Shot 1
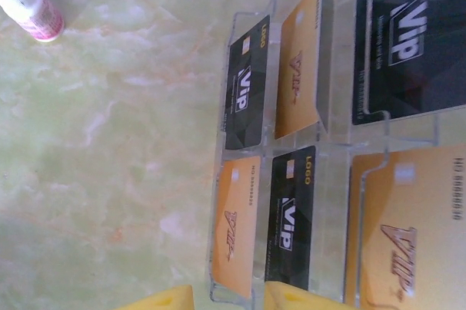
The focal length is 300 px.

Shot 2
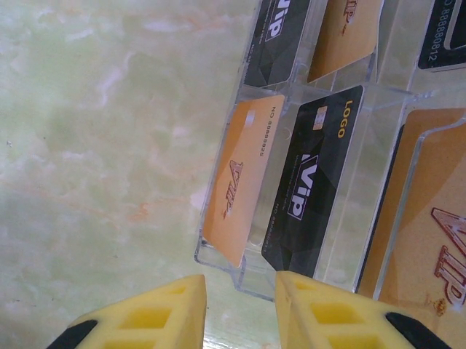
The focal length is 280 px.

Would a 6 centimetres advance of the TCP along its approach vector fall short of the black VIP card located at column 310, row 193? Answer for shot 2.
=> no
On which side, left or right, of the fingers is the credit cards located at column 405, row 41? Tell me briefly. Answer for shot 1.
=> Right, that's it.
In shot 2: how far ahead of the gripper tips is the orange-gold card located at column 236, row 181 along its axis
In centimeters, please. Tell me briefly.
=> 6.9 centimetres along the approach axis.
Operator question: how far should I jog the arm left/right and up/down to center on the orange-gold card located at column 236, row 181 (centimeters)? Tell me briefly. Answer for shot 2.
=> 0.1 centimetres left and 0.4 centimetres up in the gripper's frame.
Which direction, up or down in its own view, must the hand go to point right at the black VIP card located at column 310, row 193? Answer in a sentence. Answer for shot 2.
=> Nudge it up.
